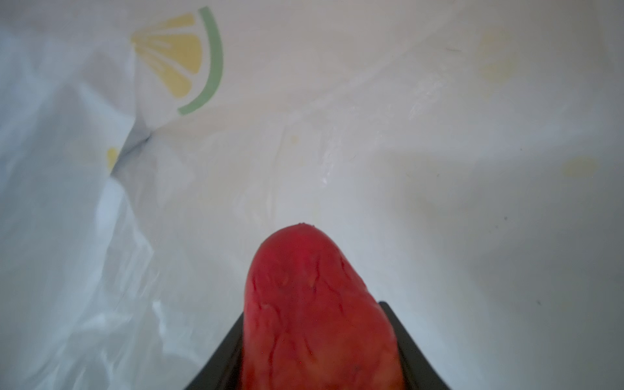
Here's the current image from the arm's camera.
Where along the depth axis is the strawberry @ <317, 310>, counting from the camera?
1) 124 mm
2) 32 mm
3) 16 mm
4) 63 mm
4
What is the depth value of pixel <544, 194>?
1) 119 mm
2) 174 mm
1
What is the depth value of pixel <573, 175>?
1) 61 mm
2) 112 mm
2
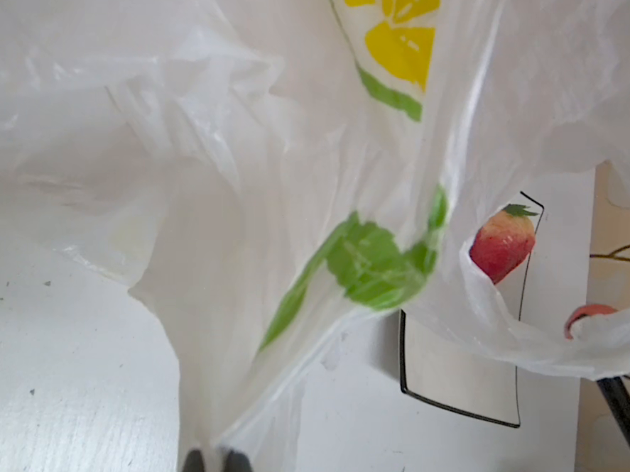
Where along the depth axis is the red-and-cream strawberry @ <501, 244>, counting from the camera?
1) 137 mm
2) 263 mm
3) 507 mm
3
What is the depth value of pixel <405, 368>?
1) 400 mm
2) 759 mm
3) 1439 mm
1
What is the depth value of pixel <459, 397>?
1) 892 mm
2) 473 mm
2
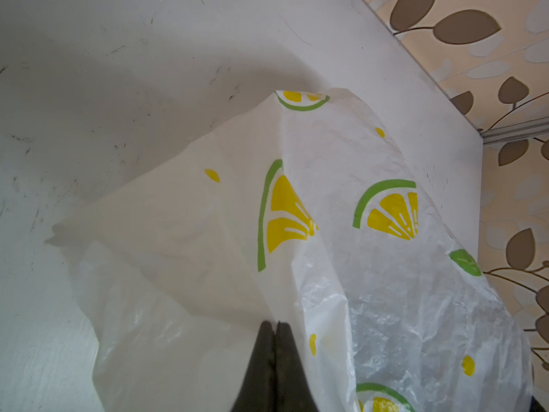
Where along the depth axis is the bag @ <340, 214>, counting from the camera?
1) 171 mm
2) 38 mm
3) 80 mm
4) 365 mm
1
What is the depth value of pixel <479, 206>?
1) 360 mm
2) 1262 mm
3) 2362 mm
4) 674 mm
4
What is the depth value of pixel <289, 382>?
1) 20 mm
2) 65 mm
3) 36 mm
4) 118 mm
2
